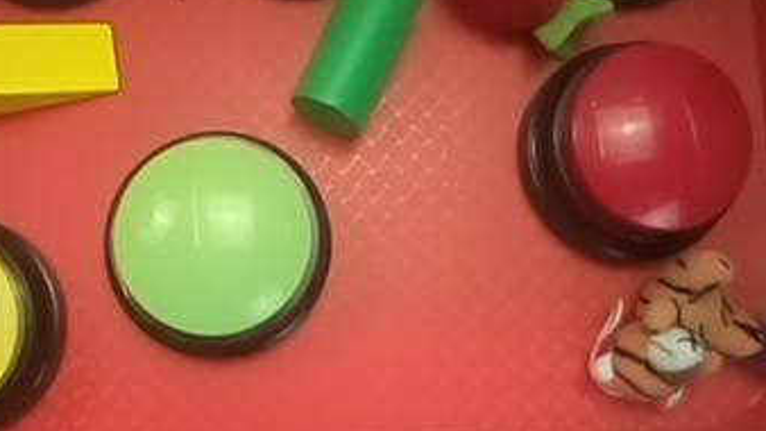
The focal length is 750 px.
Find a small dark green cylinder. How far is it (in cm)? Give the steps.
Location: (361, 46)
Edges: (327, 30), (396, 64)
Size in pixels = sqrt((396 - 327)**2 + (64 - 30)**2) = 77 px
True size ~ 2.9 cm
Distance from the camera = focal length * true size / size in pixels = 750 * 2.9 / 77 = 28.2 cm
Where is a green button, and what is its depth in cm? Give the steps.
Location: (218, 234)
Edges: (107, 244), (327, 244)
Size in pixels = 327 - 107 = 220 px
True size ~ 8.0 cm
Distance from the camera = focal length * true size / size in pixels = 750 * 8.0 / 220 = 27.3 cm
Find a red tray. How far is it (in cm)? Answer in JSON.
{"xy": [443, 355], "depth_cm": 29.7}
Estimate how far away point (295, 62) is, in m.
0.304
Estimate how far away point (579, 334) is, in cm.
29.9
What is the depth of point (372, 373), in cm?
29.6
